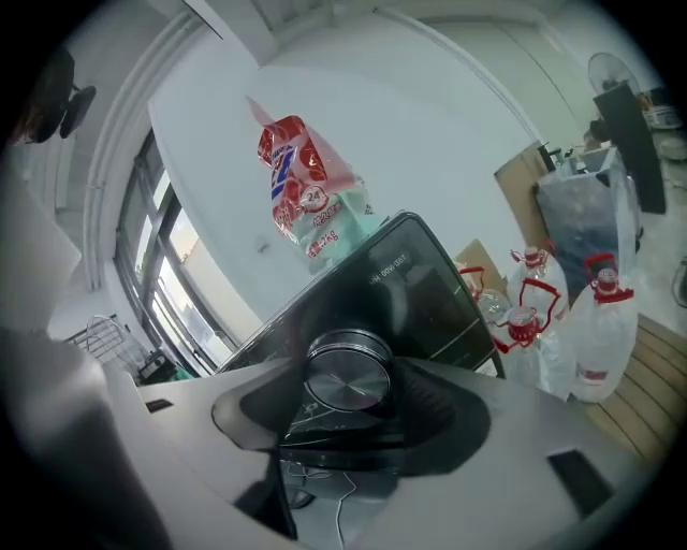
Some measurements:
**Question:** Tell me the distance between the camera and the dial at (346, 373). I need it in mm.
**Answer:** 95

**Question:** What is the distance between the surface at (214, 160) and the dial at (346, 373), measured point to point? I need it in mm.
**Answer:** 1499

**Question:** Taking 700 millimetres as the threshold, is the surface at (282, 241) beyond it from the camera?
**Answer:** yep

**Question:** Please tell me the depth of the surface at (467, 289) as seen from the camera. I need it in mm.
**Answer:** 100

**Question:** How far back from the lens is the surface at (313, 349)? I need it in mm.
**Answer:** 97

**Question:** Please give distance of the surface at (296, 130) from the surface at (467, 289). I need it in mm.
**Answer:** 229

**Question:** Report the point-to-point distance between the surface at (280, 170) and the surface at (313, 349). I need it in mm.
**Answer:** 231

